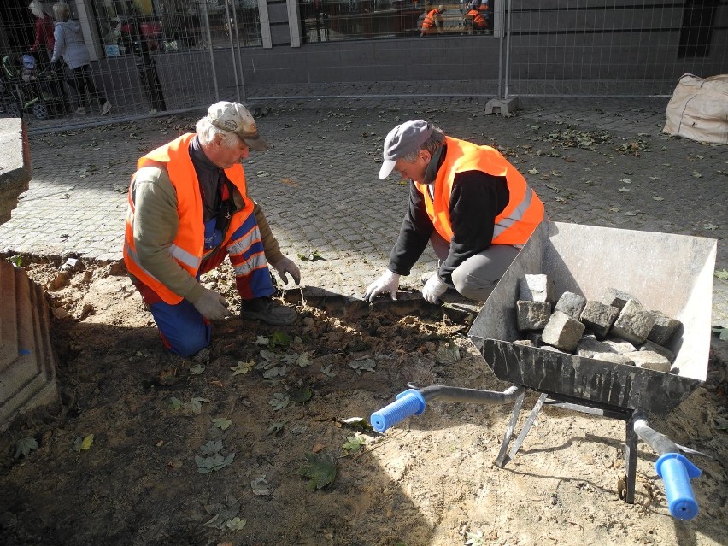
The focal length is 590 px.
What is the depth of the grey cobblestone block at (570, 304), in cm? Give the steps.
Endpoints: (558, 299), (583, 310)
Physical size: about 12.4 cm
Size in the image = sqrt((583 - 558)^2 + (310 - 299)^2) = 27 px
Distance from the camera = focal length * physical size / size in the image = 590 * 12.4 / 27 = 271.0 cm
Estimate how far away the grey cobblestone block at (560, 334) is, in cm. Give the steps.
Endpoints: (546, 324), (579, 341)
Physical size: about 16.0 cm
Size in the image = sqrt((579 - 546)^2 + (341 - 324)^2) = 37 px
Distance from the camera = focal length * physical size / size in the image = 590 * 16.0 / 37 = 255.1 cm
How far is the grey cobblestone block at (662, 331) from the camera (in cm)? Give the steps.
Endpoints: (651, 312), (680, 326)
Physical size: about 14.3 cm
Size in the image = sqrt((680 - 651)^2 + (326 - 312)^2) = 32 px
Distance from the camera = focal length * physical size / size in the image = 590 * 14.3 / 32 = 263.7 cm
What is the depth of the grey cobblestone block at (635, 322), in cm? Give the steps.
Endpoints: (636, 300), (616, 337)
Physical size: about 18.4 cm
Size in the image = sqrt((636 - 616)^2 + (337 - 300)^2) = 42 px
Distance from the camera = focal length * physical size / size in the image = 590 * 18.4 / 42 = 258.5 cm
